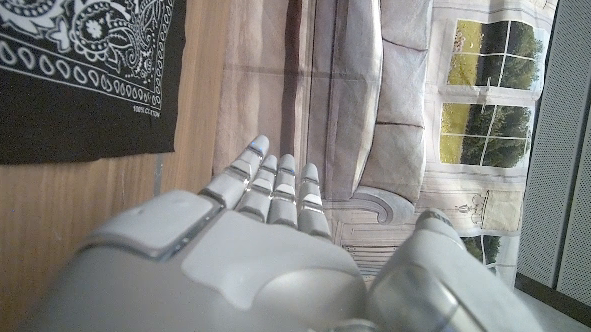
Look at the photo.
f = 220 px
From the viewpoint of this photo, the surface at column 153, row 112 is 26.7 cm away.
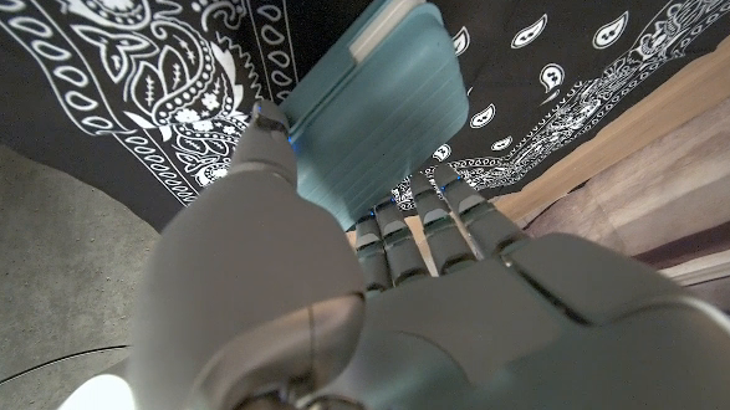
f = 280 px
From the viewpoint of this photo, the surface at column 72, row 298 is 74.4 cm away.
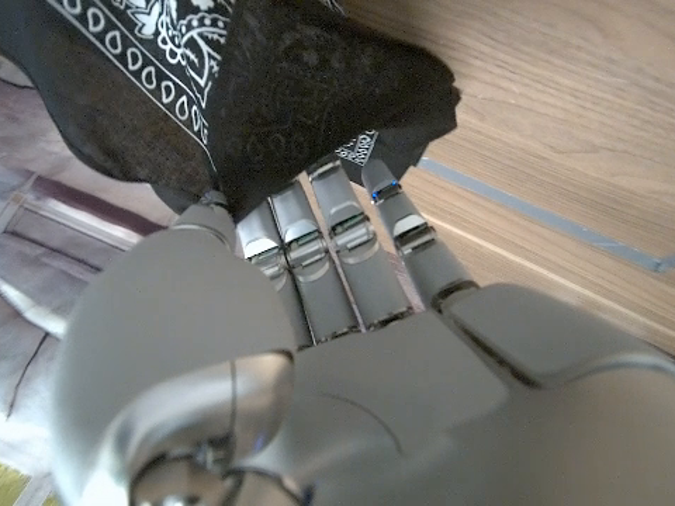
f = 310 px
From the viewpoint of this photo, the surface at column 44, row 373 is 43.6 cm away.
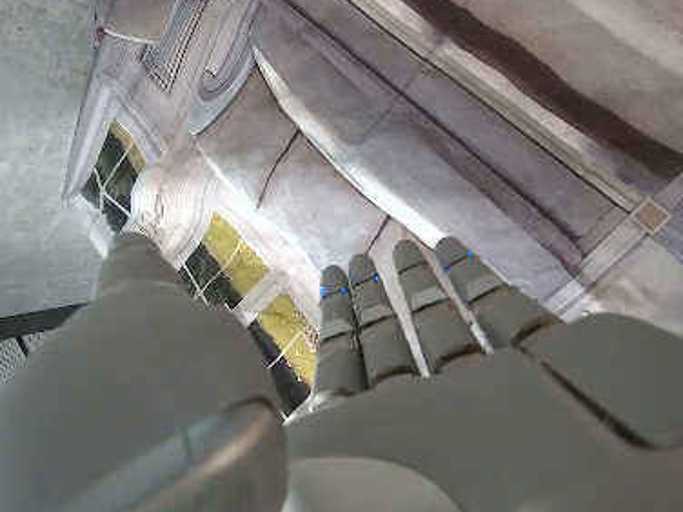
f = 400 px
From the viewpoint of this photo, the surface at column 295, row 31 is 64.1 cm away.
